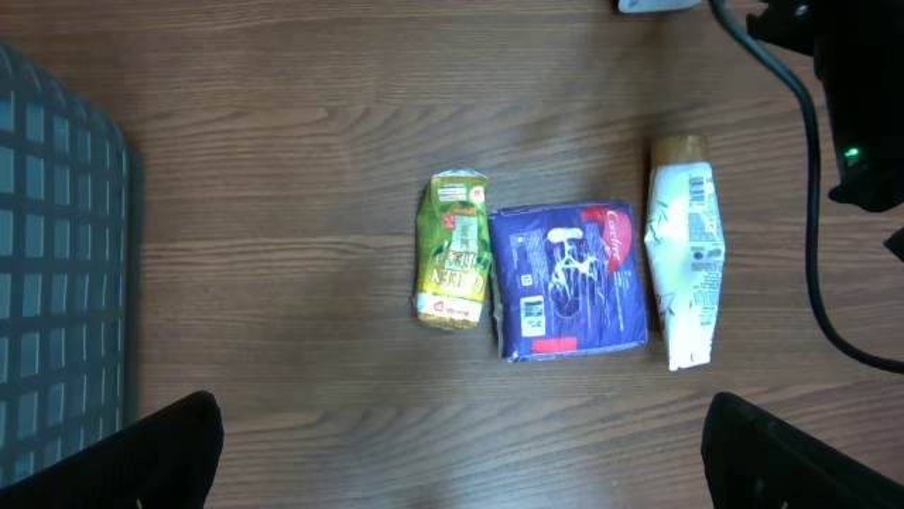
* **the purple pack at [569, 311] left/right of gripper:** right
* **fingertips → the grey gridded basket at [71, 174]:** 35.3 centimetres
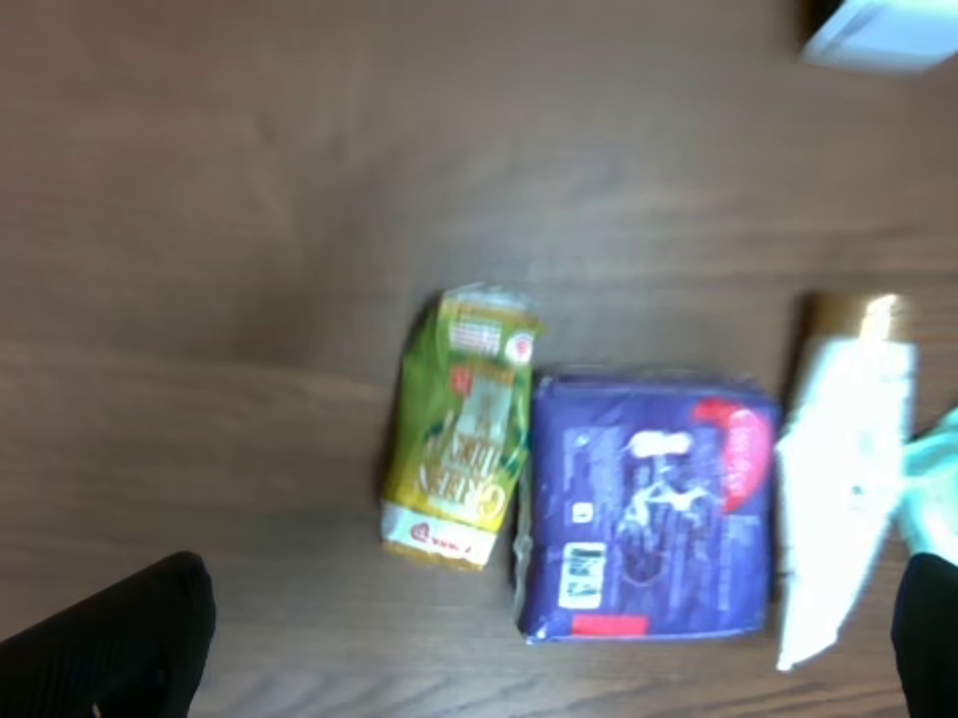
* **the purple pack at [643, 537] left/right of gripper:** right
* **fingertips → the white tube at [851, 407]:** 30.1 centimetres
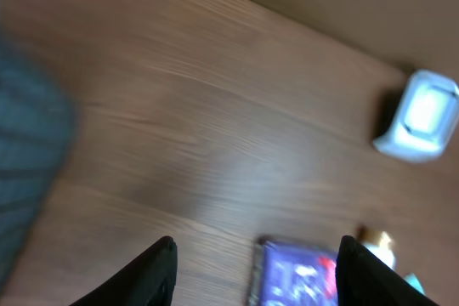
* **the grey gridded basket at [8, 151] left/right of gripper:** left
